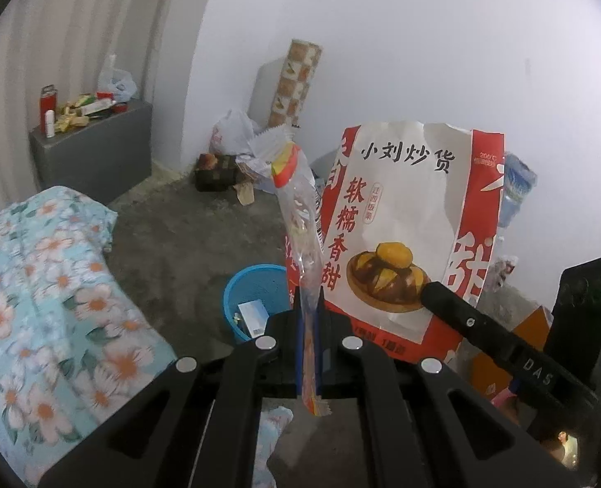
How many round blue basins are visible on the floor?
One basin

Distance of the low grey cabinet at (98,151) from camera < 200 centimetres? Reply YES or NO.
YES.

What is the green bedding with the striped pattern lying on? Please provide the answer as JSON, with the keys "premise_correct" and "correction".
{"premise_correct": false, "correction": "The fabric on the left is light blue with a floral pattern, not green with stripes."}

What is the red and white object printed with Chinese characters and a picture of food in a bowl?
A food packaging bag

